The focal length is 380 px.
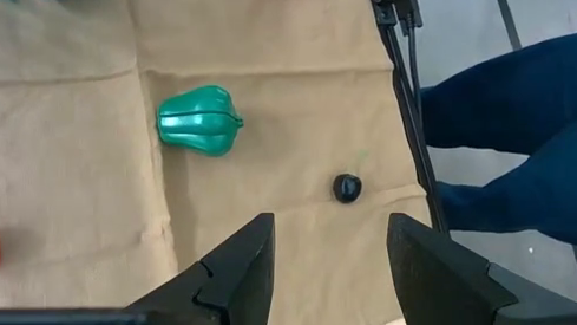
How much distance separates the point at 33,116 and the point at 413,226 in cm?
25.9

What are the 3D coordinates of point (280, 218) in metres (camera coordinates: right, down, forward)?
(-0.006, 0.044, 0.302)

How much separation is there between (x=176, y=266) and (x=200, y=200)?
49 mm

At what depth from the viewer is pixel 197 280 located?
6.7 centimetres

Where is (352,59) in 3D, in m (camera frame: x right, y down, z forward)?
(0.060, -0.097, 0.359)

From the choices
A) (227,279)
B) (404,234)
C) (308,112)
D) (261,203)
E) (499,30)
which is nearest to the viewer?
(227,279)

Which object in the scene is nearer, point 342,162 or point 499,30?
point 342,162

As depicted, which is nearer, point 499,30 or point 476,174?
point 476,174

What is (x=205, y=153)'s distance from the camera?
0.910 ft

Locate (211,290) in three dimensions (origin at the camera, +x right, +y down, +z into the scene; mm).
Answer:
(-13, 21, 64)

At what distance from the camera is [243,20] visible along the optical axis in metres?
0.326

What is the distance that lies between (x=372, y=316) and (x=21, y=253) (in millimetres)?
256

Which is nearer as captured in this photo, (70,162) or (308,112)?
(70,162)

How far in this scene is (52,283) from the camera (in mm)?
239

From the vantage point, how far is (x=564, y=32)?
2.027 metres

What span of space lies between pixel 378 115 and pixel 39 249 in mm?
283

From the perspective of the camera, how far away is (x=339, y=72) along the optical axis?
0.351 m

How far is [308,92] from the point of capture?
1.095 feet

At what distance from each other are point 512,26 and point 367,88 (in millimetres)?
1925

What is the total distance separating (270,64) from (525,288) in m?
0.289

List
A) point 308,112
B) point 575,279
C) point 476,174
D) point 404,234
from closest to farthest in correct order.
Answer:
point 404,234 < point 308,112 < point 476,174 < point 575,279

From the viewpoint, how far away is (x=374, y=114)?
356 mm

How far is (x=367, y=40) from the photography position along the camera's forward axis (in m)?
0.370
